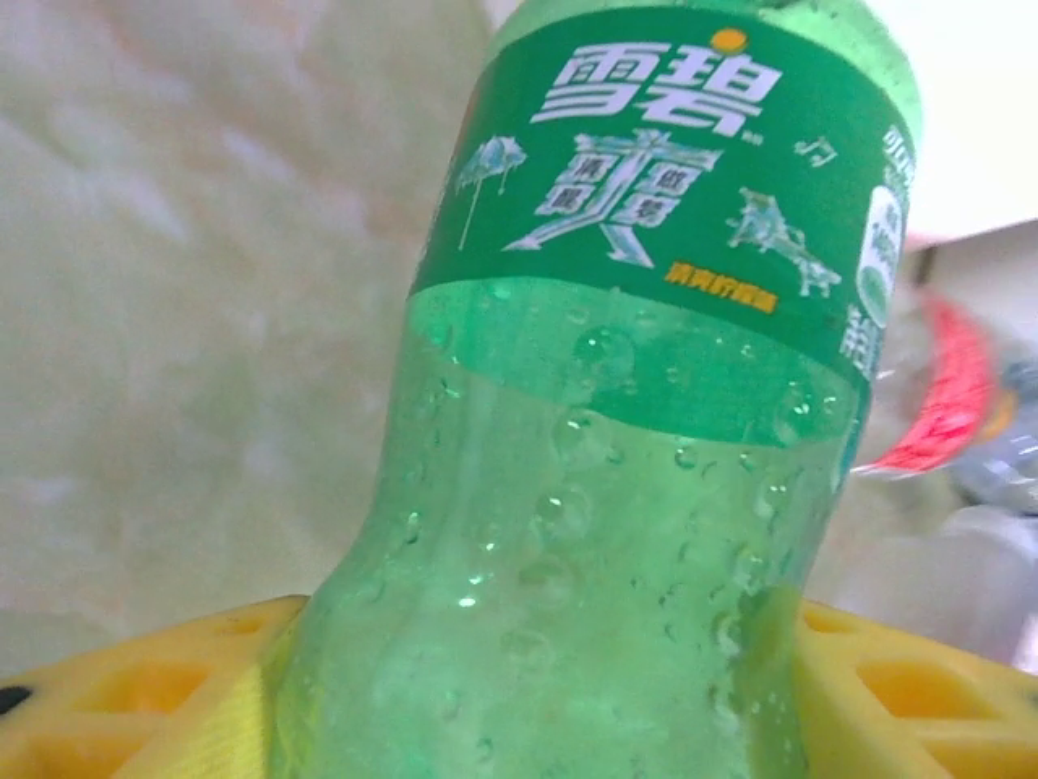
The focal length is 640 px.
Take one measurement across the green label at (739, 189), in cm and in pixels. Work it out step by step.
Physical span ≈ 5.8 cm
Edge pixels: (463, 127), (903, 226)
Span in the image = sqrt((903 - 463)^2 + (226 - 127)^2) = 451 px
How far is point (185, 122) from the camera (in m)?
0.132
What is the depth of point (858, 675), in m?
0.067
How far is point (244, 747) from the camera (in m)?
0.065
